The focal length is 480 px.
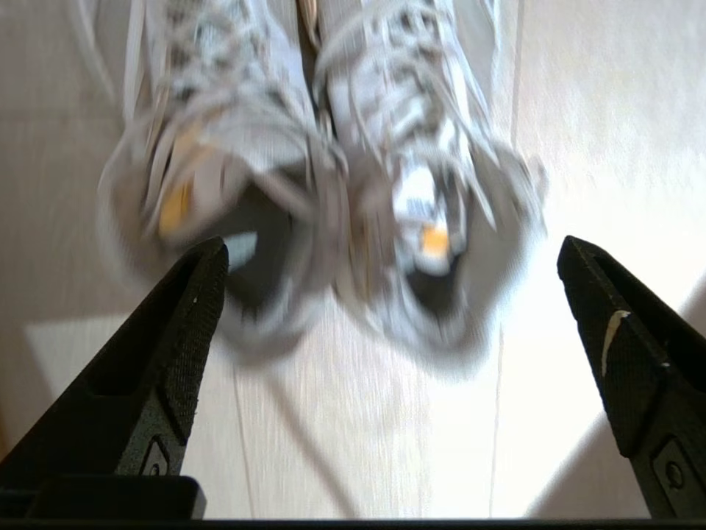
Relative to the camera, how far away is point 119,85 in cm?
26.2

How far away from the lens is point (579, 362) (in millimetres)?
376

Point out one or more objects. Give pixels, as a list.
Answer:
- shoes (323, 183)

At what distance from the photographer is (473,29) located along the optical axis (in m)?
0.281

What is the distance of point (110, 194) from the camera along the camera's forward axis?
276 millimetres

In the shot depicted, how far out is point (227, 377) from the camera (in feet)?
1.073

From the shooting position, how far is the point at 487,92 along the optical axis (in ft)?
0.966

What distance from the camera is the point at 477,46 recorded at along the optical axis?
0.285 metres
